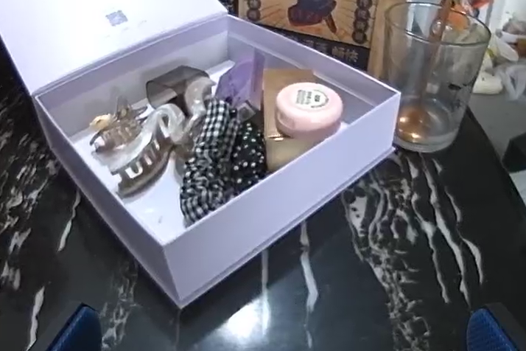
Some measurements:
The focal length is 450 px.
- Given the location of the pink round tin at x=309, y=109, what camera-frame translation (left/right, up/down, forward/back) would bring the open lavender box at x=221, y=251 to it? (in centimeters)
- 5.7 centimetres to the right / 9.3 centimetres up / 4.3 centimetres forward.
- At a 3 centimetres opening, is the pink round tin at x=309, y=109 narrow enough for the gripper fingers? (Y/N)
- N.
